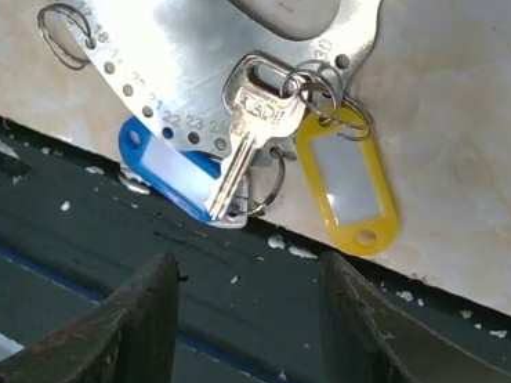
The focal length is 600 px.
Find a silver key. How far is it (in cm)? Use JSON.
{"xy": [265, 114], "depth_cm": 18.1}
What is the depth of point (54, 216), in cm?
24.9
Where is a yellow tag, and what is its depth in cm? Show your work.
Pixel: (339, 161)
Opposite edges: (327, 126), (376, 252)
Size in the image = sqrt((376 - 327)^2 + (252 - 126)^2) = 135 px
True size ≈ 4.3 cm
Distance = focal length * true size / size in the image = 600 * 4.3 / 135 = 19.1 cm
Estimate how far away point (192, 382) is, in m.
0.25
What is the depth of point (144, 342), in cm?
9.5
